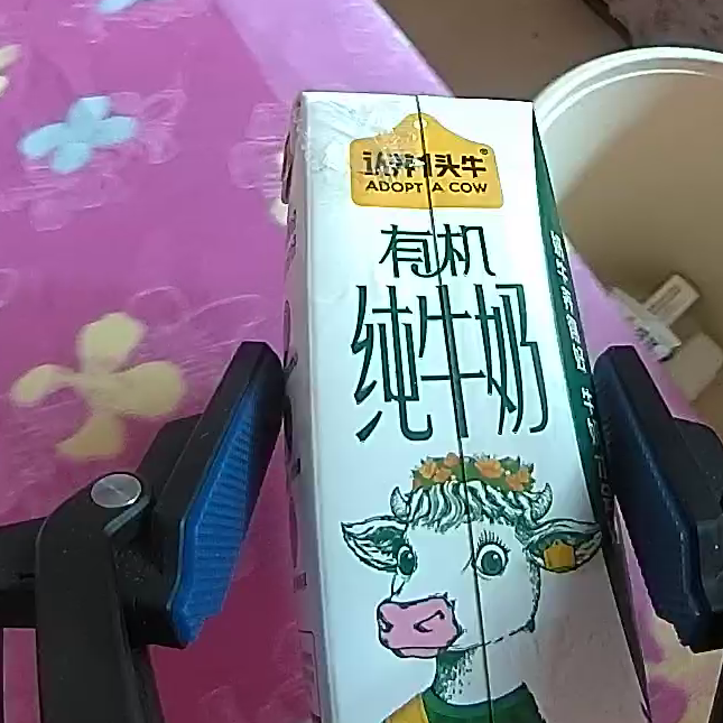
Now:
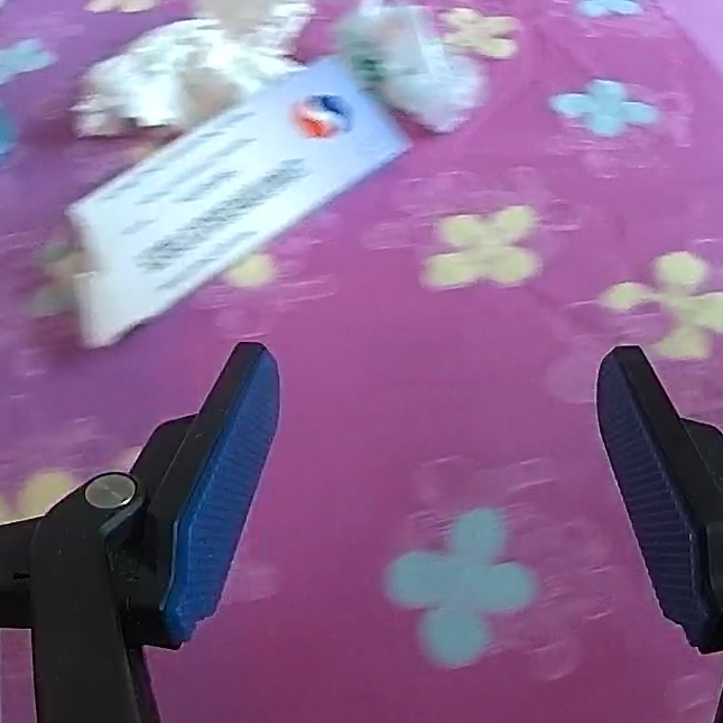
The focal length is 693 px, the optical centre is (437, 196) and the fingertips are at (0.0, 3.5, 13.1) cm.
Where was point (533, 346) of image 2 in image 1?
out of view
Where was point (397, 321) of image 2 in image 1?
out of view
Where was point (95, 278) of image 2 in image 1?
out of view
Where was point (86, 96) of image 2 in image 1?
out of view
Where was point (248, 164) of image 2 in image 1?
out of view
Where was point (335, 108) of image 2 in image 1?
out of view
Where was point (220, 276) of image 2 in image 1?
out of view
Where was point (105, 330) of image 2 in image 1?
out of view
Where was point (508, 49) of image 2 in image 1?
[0, 87]
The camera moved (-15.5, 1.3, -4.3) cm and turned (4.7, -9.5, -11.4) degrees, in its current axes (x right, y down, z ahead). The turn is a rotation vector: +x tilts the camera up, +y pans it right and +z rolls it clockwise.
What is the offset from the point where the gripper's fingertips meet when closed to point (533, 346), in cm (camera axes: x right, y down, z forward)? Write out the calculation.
Match in image 1: out of view, so can't triangulate
Estimated depth ≈ 20.7 cm
Right of the camera = (x - centre x) * depth / focal length = (533 - 437) * 20.7 / 693 = 2.9 cm
Down from the camera = (y - centre y) * depth / focal length = (346 - 196) * 20.7 / 693 = 4.5 cm
Offset = (right, down, depth) - fingertips = (2.9, 4.5, 20.7) - (0.0, 3.5, 13.1) = (2.9, 1.0, 7.6) cm
Would closing now pinch that exact spot? no
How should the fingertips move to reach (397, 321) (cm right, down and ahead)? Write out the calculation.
Match in image 1: out of view, so can't triangulate
Estimated depth ≈ 21.0 cm
Right of the camera = (x - centre x) * depth / focal length = (397 - 437) * 21.0 / 693 = -1.2 cm
Down from the camera = (y - centre y) * depth / focal length = (321 - 196) * 21.0 / 693 = 3.8 cm
Offset = (right, down, depth) - fingertips = (-1.2, 3.8, 21.0) - (0.0, 3.5, 13.1) = (-1.2, 0.3, 7.9) cm
Would closing now pinch that exact spot? no
